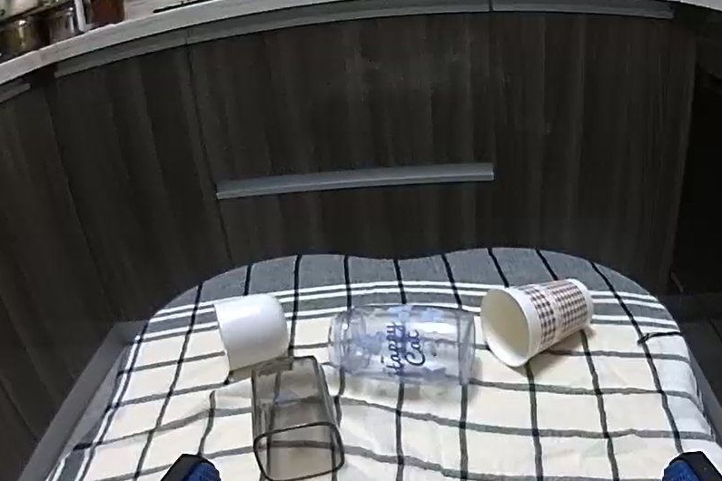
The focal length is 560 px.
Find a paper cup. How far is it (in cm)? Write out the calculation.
Position in the image: (525, 319)
Edges: (533, 284), (541, 350)
Span in pixels = sqrt((541 - 533)^2 + (350 - 284)^2) = 66 px
Real span ≈ 6.2 cm
Depth = focal length * real span / span in pixels = 560 * 6.2 / 66 = 52.6 cm
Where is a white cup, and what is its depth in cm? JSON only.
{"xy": [252, 323], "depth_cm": 51.1}
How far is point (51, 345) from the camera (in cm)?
103.4
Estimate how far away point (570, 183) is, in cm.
113.5
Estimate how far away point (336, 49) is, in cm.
97.7
